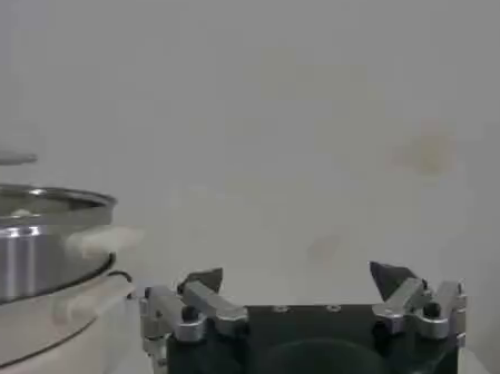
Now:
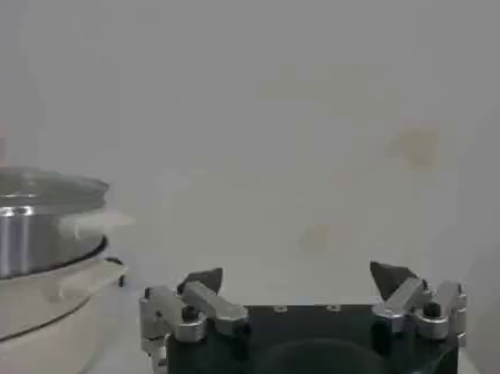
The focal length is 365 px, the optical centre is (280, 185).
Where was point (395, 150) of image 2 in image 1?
[405, 158]
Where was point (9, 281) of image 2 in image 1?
[15, 303]
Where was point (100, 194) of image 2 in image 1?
[108, 210]
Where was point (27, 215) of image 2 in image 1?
[33, 235]
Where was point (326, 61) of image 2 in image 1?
[333, 69]
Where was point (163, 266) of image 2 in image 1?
[170, 280]
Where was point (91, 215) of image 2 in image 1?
[99, 232]
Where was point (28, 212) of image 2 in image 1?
[34, 232]
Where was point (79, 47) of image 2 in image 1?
[84, 60]
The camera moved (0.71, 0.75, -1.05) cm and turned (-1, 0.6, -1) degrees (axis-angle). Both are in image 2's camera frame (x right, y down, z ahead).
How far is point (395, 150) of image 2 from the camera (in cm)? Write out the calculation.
In image 1: (405, 158)
Lens distortion: small
Without the rotation = (405, 158) rotated by (1, -0.6, 1) degrees = (401, 154)
Shift in x = 401 - 395 = 6 px, too small to triangulate
Estimated depth ≈ 63.9 cm
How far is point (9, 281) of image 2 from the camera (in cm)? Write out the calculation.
In image 1: (15, 303)
Lens distortion: too large to triangulate
Estimated depth ≈ 31.3 cm
